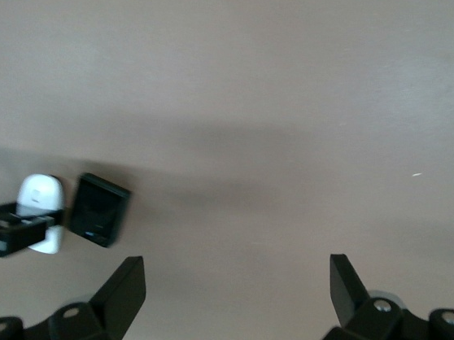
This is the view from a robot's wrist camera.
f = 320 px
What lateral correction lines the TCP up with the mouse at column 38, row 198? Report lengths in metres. Close to 0.285 metres to the left.
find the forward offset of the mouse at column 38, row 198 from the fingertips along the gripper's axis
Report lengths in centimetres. That'd be 25.9 centimetres.
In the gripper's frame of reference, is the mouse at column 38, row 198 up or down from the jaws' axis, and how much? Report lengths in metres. Go 0.041 metres down.
